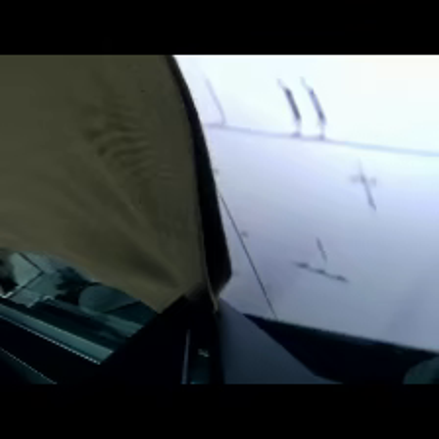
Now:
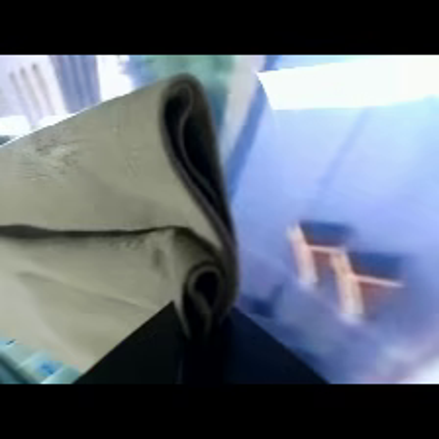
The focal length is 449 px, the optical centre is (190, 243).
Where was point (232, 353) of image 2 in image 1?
on the gripper
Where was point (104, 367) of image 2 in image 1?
on the gripper
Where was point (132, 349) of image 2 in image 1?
on the gripper
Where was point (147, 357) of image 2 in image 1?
on the gripper
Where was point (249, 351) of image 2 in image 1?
on the gripper
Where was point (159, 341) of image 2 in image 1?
on the gripper
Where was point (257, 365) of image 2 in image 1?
on the gripper
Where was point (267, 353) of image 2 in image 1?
on the gripper
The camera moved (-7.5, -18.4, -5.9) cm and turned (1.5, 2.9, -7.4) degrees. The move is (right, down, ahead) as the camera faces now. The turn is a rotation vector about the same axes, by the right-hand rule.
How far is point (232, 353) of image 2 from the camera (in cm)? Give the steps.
Same point in image 1: it moves with the camera, so can't triangulate
Depth ≈ 11.9 cm
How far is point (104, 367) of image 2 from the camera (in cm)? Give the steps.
Same point in image 1: it moves with the camera, so can't triangulate
Depth ≈ 10.6 cm
